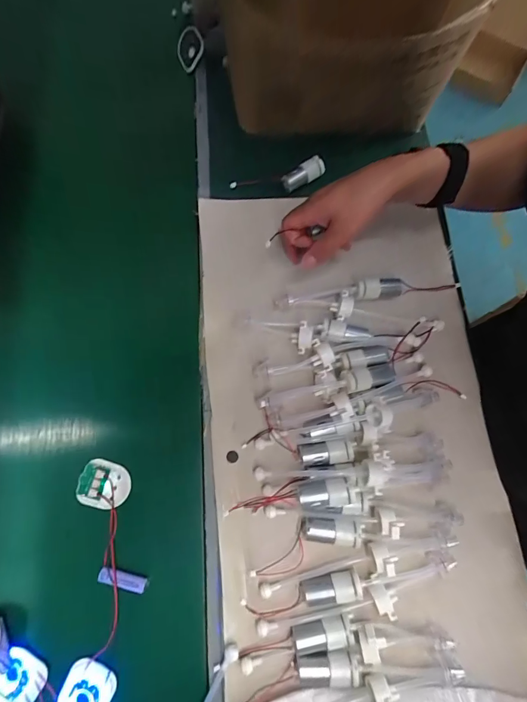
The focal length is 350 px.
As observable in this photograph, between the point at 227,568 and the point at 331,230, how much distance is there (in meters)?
0.387

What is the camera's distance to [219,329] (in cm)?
44.3

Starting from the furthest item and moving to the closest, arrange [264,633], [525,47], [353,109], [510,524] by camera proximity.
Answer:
1. [525,47]
2. [353,109]
3. [510,524]
4. [264,633]

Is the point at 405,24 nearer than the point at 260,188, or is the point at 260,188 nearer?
the point at 405,24

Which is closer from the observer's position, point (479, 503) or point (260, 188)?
point (479, 503)

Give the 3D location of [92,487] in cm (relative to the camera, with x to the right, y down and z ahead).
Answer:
(-19.4, 15.5, 40.1)

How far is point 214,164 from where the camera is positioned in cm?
49.7

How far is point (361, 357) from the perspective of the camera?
429 mm

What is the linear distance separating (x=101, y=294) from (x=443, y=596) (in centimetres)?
78.1

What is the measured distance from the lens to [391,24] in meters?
0.353

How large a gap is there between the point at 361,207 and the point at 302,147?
18.9cm

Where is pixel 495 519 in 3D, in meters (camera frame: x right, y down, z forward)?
(0.263, 0.191, 0.401)

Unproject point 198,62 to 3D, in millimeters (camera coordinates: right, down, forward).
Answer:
(-102, -452, 556)

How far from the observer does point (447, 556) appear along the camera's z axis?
379 mm

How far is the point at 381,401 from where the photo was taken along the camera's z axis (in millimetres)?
395

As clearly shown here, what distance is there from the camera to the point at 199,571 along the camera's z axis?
602 mm

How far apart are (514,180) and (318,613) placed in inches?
21.57

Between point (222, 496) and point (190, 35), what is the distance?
26.38 inches

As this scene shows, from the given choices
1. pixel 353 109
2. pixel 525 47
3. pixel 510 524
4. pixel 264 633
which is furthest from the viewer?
pixel 525 47

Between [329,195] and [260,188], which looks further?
[260,188]

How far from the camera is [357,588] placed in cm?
36.0

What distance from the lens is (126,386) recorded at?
0.827 metres

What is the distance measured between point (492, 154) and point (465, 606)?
0.508 metres
